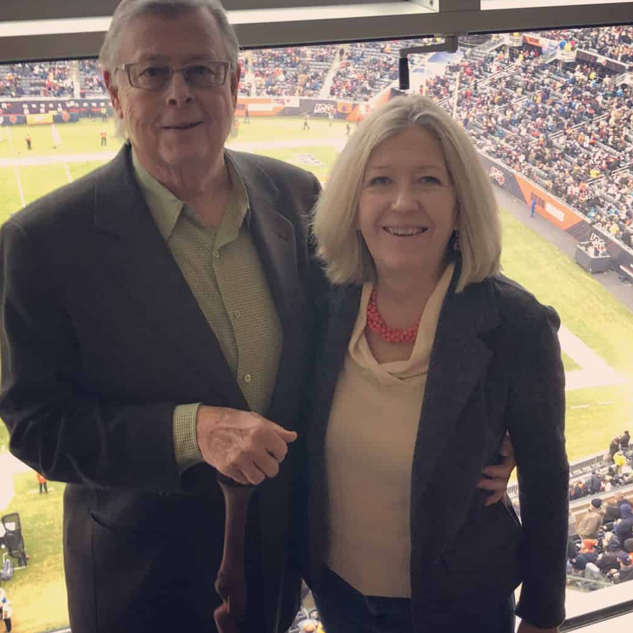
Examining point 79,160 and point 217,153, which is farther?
point 79,160

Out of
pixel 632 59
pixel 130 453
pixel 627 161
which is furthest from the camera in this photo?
pixel 627 161

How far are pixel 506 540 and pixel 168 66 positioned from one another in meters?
1.10

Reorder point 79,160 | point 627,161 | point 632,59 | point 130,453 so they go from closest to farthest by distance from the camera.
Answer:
1. point 130,453
2. point 79,160
3. point 632,59
4. point 627,161

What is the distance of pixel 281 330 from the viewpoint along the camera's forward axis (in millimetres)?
1498

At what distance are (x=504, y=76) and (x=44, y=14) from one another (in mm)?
1780

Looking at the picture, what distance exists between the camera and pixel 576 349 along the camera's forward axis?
8.83 m

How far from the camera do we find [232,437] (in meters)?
1.30

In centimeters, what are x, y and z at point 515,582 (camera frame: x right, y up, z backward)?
(40, -53, -163)

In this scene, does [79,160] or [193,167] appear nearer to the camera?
[193,167]

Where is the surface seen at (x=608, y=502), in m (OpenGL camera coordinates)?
(1.63, -1.04, -4.56)

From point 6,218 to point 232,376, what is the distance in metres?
0.48

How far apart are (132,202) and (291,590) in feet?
2.96

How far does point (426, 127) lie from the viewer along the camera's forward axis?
57.5 inches

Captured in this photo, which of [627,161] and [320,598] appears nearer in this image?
[320,598]

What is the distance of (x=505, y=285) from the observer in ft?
5.02

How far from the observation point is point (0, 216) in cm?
154

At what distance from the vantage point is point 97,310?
4.44 feet

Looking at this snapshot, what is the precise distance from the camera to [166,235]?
4.62ft

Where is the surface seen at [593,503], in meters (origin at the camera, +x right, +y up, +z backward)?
(1.55, -1.04, -4.56)

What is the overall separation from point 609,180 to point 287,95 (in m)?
3.25

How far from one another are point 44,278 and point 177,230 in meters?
0.25

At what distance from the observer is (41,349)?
1.34 meters
